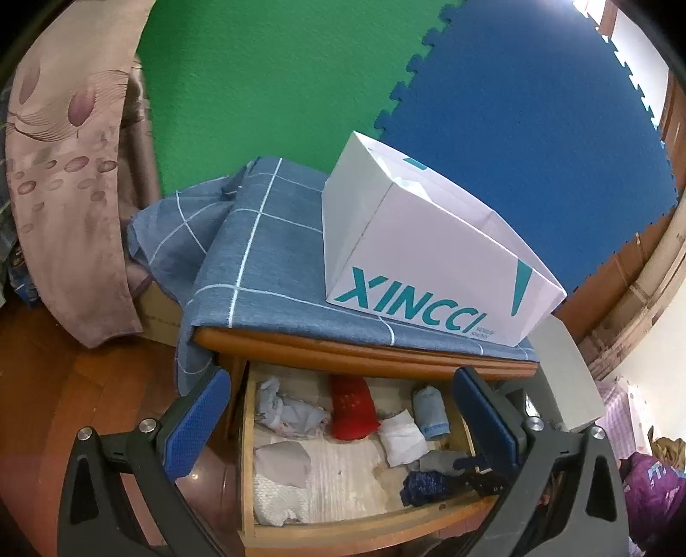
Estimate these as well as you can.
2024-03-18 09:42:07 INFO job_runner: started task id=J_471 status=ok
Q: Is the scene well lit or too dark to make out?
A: The scene is lit well enough that the main objects are easy to make out.
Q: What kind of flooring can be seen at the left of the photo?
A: The floor at the left is shiny, reddish-brown wood or a wood-look surface.
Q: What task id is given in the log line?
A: The task id in the log line is J_471.
Q: Tell me the distance between the camera and the white box at [429, 253]. I need it in centimeters. Just the number.
A: 19.4
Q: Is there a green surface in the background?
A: Yes, there is a large green surface in the background.
